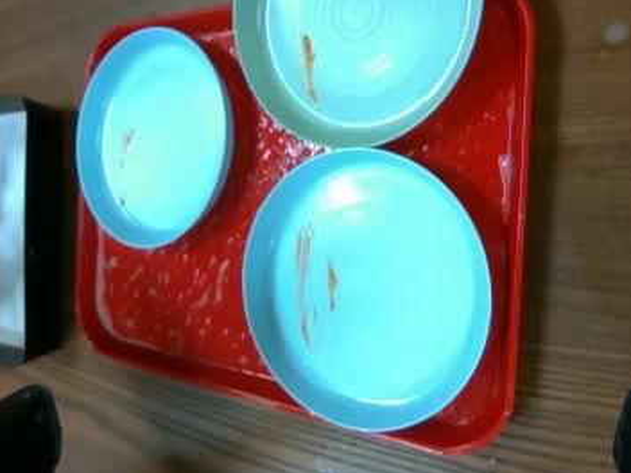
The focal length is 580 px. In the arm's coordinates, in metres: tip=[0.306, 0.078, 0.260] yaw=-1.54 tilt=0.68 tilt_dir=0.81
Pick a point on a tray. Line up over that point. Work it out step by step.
Tray: pixel (488, 402)
Spot straight below the gripper: (575, 278)
Gap right in the picture ≈ -0.049 m
Gap up in the picture ≈ -0.077 m
Picture right, in the arm's axes = (cos(yaw), sin(yaw)) = (cos(-1.54), sin(-1.54)) = (0.031, -1.000)
Picture up, in the arm's axes = (-sin(yaw), cos(yaw)) = (1.000, 0.031)
Move = gap right · picture right + gap up · picture up = -0.049 · (0.031, -1.000) + (-0.077) · (1.000, 0.031) = (-0.079, 0.047) m
Target = tip + move = (0.306, 0.078) + (-0.079, 0.047) = (0.227, 0.125) m
Distance to move = √((-0.079)² + 0.047²) = 0.092 m
Lined up before the move (within 0.02 m)? 0.092 ≥ 0.02, so no
